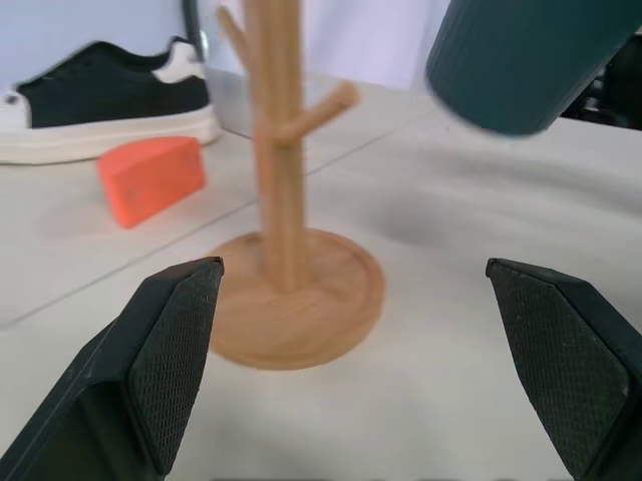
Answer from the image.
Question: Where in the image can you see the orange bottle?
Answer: This image doesn't seem to have an orange bottle in it.

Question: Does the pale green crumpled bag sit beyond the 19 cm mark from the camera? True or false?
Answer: I'd need a view that shows the pale green crumpled bag, and this one doesn't.

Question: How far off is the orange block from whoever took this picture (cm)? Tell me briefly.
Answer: The distance from the camera to the orange block is 33.5 cm.

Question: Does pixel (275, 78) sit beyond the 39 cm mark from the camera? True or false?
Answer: false

